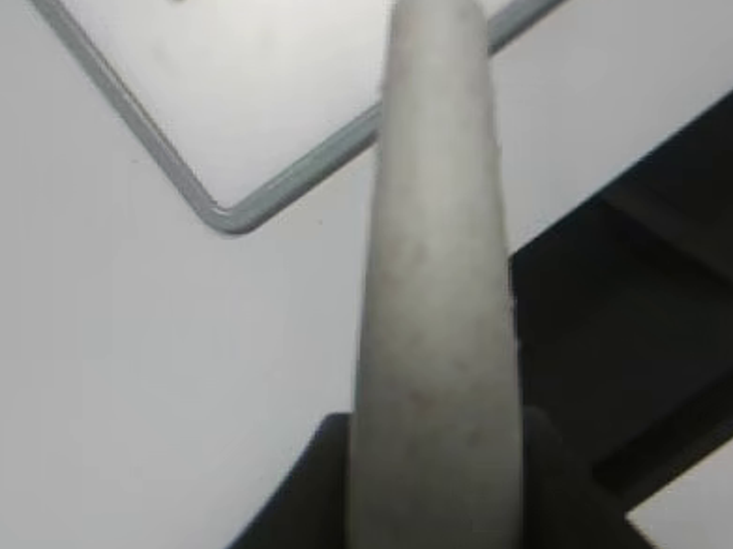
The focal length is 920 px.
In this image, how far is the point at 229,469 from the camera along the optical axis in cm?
34.3

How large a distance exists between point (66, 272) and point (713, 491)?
0.250 meters

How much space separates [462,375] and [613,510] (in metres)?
0.020

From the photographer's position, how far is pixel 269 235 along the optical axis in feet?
1.089

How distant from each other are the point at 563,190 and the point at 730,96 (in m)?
0.066

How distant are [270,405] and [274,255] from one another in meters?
0.055

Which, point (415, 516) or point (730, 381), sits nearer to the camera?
point (415, 516)

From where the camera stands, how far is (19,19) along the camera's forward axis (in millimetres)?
325

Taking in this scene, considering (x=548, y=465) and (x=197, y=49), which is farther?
(x=197, y=49)

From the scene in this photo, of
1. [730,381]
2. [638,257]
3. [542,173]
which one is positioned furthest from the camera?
[542,173]

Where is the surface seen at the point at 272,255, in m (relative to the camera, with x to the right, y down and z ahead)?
(-0.033, -0.007, 0.333)

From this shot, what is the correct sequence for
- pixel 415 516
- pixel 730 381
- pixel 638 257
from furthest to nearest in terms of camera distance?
pixel 638 257, pixel 730 381, pixel 415 516

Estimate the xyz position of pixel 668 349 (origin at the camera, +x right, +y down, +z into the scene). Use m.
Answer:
(0.079, 0.020, 0.236)

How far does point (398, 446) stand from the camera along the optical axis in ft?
0.300

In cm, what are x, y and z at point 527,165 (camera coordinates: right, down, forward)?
(5.7, -3.9, 32.5)

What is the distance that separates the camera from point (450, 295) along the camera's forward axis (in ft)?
0.326

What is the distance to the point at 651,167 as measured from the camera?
321 mm

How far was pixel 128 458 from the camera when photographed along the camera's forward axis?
343mm

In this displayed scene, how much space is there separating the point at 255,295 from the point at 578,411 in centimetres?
13.7

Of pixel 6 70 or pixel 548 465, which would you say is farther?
pixel 6 70

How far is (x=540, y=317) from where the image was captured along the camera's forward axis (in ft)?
1.072

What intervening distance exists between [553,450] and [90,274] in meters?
0.261

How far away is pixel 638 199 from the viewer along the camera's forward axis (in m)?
0.308
